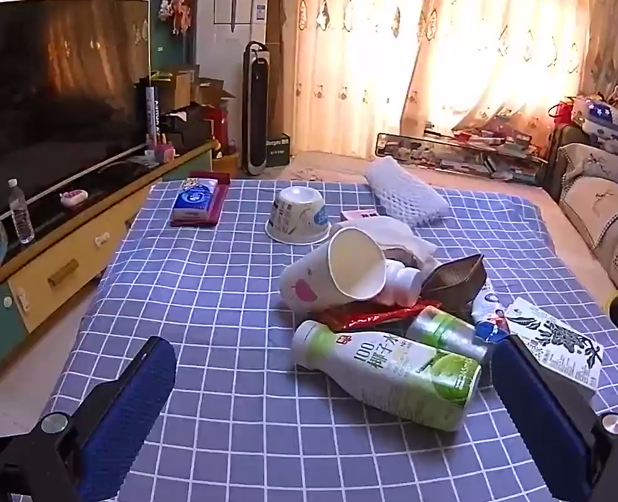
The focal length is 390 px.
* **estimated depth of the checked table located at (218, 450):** 252 mm
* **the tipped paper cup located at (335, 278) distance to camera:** 327 mm
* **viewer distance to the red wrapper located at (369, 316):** 327 mm
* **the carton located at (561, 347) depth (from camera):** 303 mm
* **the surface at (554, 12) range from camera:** 2056 mm
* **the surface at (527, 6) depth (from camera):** 2109 mm
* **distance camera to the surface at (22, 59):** 1080 mm
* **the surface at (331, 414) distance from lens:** 287 mm
